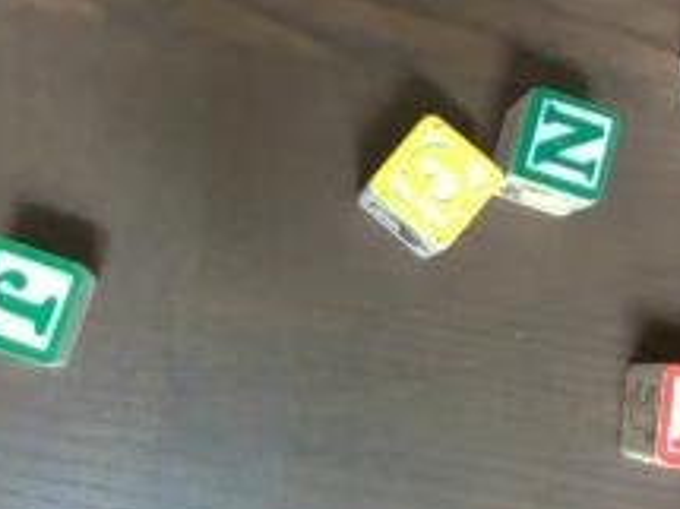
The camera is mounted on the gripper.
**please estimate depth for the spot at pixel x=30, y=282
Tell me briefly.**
Somewhere near 289 mm.

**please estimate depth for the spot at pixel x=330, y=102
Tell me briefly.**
Somewhere near 337 mm.

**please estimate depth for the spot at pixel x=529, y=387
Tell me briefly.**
Somewhere near 334 mm.

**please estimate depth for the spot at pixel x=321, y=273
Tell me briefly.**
Somewhere near 330 mm.

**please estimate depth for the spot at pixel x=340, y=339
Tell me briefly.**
Somewhere near 329 mm.

